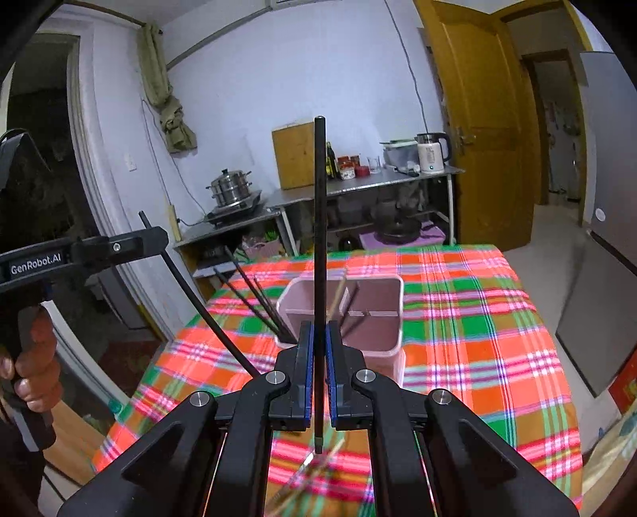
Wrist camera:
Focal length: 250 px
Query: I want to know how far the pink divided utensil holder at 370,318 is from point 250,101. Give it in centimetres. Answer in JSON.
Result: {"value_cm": 174.3}
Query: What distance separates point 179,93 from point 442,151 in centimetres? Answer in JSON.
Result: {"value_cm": 188.4}
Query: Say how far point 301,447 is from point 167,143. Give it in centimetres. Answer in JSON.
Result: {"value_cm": 189.8}
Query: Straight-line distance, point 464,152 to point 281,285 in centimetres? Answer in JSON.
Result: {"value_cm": 141.5}
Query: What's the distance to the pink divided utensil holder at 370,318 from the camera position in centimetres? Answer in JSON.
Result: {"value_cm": 27.0}
